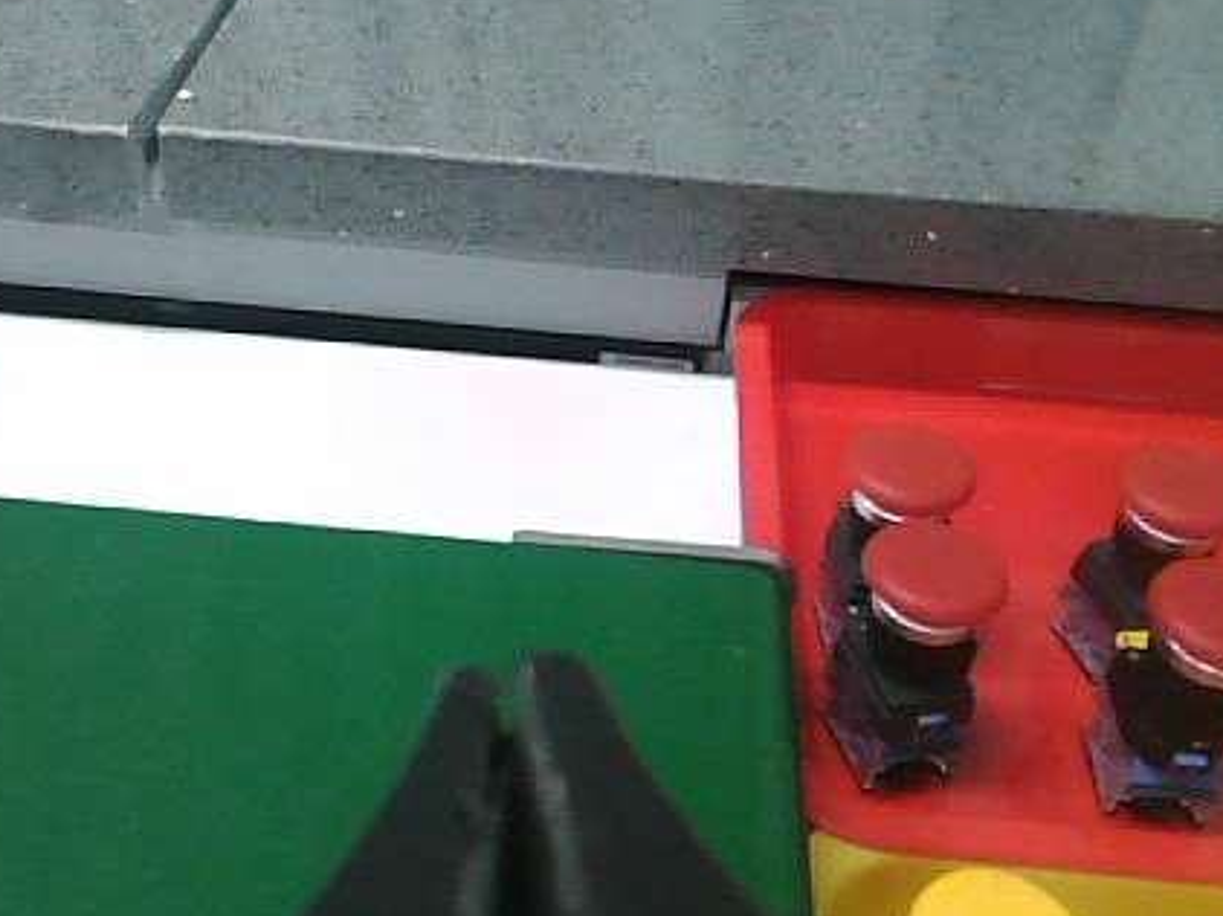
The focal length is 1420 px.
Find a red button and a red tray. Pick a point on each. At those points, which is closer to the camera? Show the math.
Red button: at (908, 468), depth ≈ 41.6 cm
Red tray: at (1050, 389), depth ≈ 56.0 cm
Comparison: 41.6 < 56.0
Answer: red button
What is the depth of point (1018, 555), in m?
0.495
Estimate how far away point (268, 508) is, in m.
0.506
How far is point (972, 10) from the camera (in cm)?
63.9
